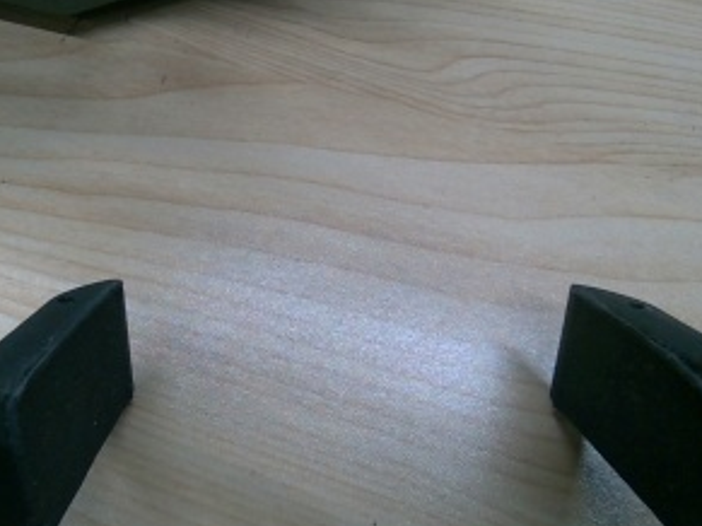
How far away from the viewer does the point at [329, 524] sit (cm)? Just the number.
12.3
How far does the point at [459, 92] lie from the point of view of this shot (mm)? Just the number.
195
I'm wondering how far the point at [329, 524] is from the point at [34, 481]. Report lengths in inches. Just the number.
3.0
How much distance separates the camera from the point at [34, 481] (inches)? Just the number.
2.5
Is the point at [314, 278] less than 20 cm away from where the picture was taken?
yes
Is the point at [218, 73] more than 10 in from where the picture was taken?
no
